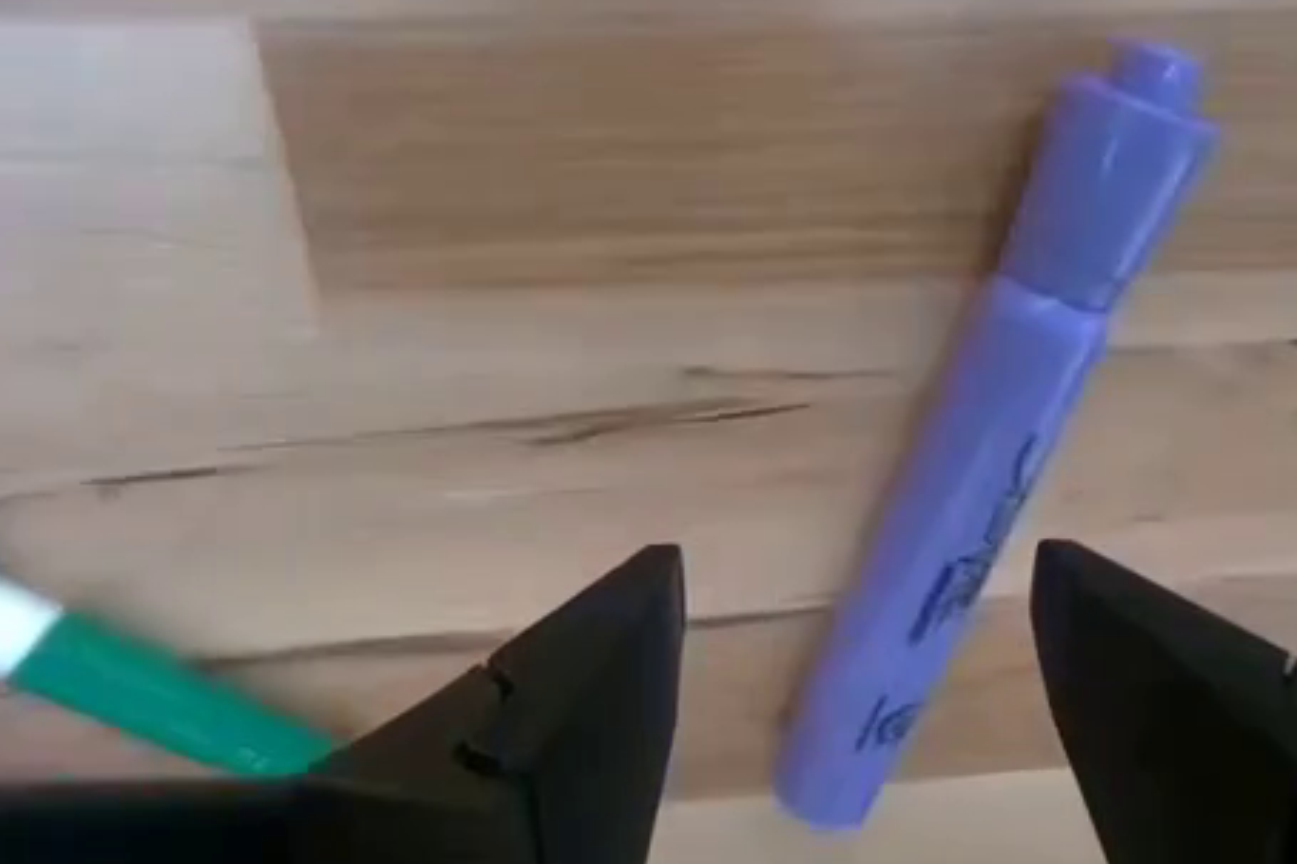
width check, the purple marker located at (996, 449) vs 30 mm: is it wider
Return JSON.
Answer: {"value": false}
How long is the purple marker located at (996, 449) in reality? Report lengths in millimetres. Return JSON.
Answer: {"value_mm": 130}
